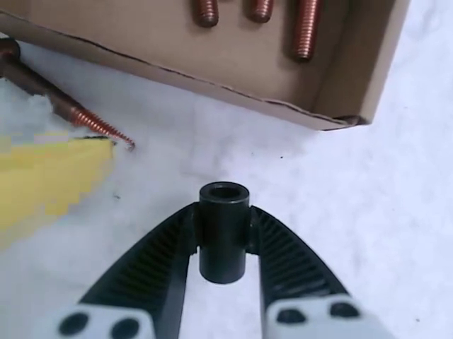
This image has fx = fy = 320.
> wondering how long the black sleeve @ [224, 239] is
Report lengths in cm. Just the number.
4.0
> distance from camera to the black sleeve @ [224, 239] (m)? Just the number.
0.121
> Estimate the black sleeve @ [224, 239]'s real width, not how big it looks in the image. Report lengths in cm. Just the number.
1.9
